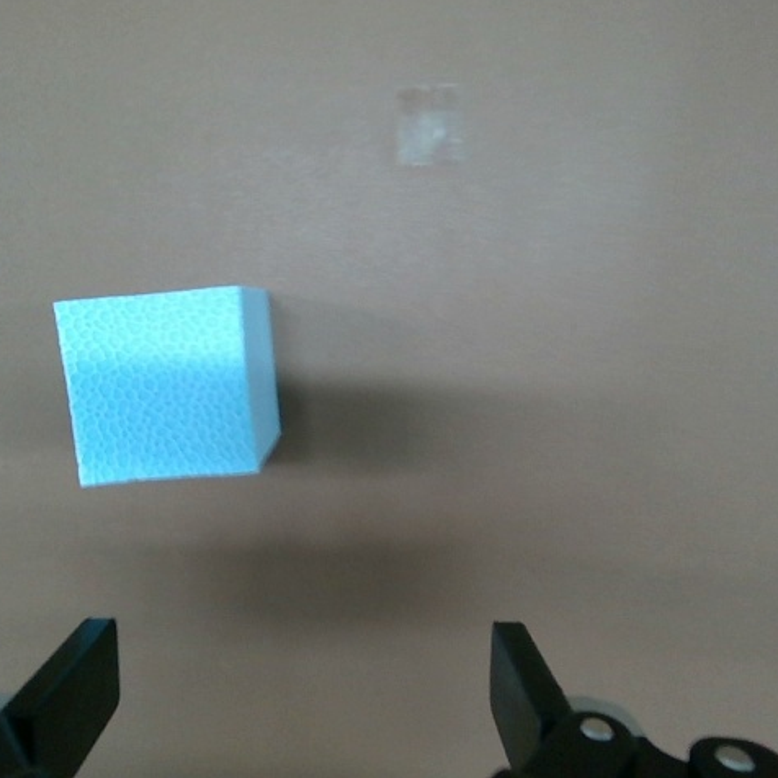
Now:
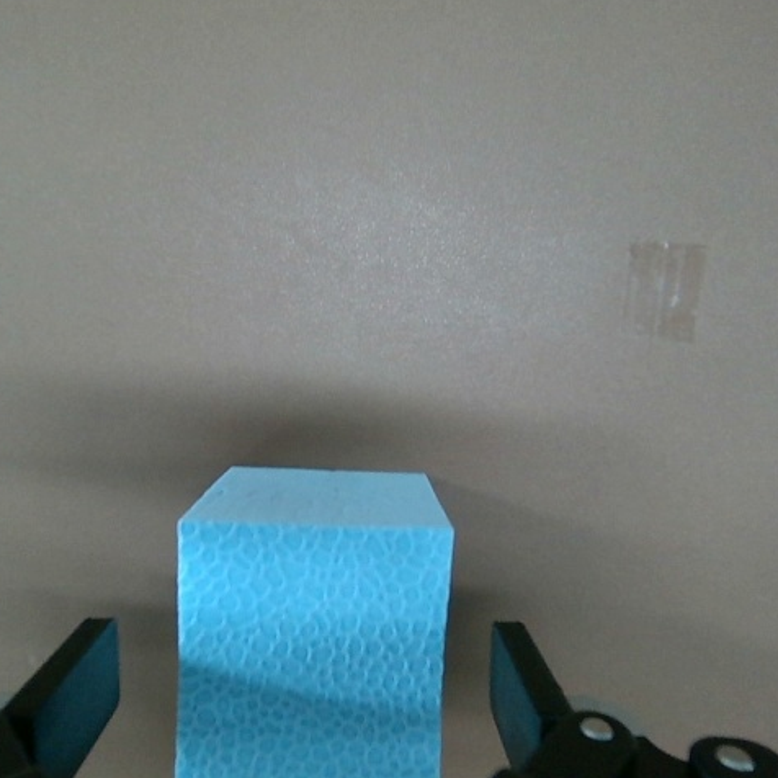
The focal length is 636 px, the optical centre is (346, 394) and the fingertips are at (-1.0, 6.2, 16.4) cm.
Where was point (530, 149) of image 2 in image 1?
[312, 26]
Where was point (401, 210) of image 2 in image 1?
[223, 88]
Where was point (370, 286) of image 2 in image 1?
[206, 150]
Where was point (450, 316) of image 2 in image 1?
[267, 165]
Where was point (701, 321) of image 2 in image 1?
[464, 146]
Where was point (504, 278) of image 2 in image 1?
[304, 130]
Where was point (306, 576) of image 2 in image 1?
[145, 330]
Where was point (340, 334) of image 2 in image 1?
[187, 188]
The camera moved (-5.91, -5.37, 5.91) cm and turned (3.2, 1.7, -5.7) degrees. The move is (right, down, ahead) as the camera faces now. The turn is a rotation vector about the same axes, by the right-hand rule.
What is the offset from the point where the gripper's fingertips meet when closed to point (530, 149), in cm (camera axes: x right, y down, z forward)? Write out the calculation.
Same point in image 1: (312, 26)
Lens distortion: small
Without the rotation = (312, 26) rotated by (-3.2, -1.7, 5.7) degrees = (328, 69)
Disparity in x = 328 − 530 = -202 px
Pixels from centre = 328 − 346 = -18 px
Depth = (focal length × move right − pixels from centre × move ahead) / disparity = (636 × (-5.91) − (-18) × 5.91) / (-202) = (-3758.76 − (-106.38)) / (-202) = -3652.38 / (-202) = 18.1 cm
Right of the camera = (x − centre x) × depth / focal length = (530 − 346) × 18.1 / 636 = 5.2 cm
Down from the camera = (y − centre y) × depth / focal length = (149 − 394) × 18.1 / 636 = -7.0 cm
Offset = (right, down, depth) − fingertips = (5.2, -7.0, 18.1) − (-1.0, 6.2, 16.4) = (6.2, -13.2, 1.7) cm
Would the fingertips close on that exact spot? no
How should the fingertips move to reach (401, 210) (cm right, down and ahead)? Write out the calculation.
Same point in image 1: (223, 88)
Lens distortion: small
Without the rotation = (223, 88) rotated by (-3.2, -1.7, 5.7) degrees = (235, 118)
Disparity in x = 235 − 401 = -166 px
Pixels from centre = 235 − 346 = -111 px
Depth = (focal length × move right − pixels from centre × move ahead) / disparity = (636 × (-5.91) − (-111) × 5.91) / (-166) = (-3758.76 − (-656.01)) / (-166) = -3102.75 / (-166) = 18.7 cm
Right of the camera = (x − centre x) × depth / focal length = (401 − 346) × 18.7 / 636 = 1.6 cm
Down from the camera = (y − centre y) × depth / focal length = (210 − 394) × 18.7 / 636 = -5.4 cm
Offset = (right, down, depth) − fingertips = (1.6, -5.4, 18.7) − (-1.0, 6.2, 16.4) = (2.6, -11.6, 2.3) cm
Would the fingertips close on that exact spot? no
